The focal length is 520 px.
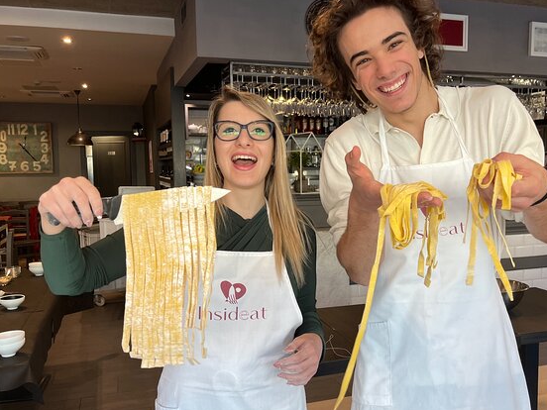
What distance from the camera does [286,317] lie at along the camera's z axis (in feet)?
5.04

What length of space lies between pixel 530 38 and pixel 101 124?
388 inches

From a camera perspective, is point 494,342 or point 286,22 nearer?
point 494,342

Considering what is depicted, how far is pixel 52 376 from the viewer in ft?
13.2

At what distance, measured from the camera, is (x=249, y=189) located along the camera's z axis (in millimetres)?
1593

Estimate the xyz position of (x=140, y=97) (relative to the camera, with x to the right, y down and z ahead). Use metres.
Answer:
(-2.88, -2.33, 11.33)

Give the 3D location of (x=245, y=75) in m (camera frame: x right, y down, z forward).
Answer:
(-0.27, -1.23, 4.94)

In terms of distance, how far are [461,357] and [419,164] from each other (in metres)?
0.56

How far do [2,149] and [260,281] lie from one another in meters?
12.0

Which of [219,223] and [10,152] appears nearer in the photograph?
[219,223]

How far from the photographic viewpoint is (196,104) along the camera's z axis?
265 inches

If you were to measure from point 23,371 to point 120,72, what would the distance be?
702 centimetres

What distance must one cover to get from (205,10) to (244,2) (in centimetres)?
37

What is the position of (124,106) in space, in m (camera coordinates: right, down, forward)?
(-3.59, -2.38, 12.65)

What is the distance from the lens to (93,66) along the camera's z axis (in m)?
7.84

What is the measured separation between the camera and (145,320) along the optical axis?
3.77 ft

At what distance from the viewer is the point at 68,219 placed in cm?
109

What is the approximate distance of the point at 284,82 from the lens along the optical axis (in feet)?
16.8

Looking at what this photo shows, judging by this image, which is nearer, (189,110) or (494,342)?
(494,342)

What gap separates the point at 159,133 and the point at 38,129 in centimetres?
463

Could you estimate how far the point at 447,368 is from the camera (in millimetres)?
1434

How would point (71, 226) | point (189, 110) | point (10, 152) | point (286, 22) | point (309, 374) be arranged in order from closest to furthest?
point (71, 226) → point (309, 374) → point (286, 22) → point (189, 110) → point (10, 152)

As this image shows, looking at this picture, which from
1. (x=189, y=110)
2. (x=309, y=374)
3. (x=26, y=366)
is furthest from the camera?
(x=189, y=110)
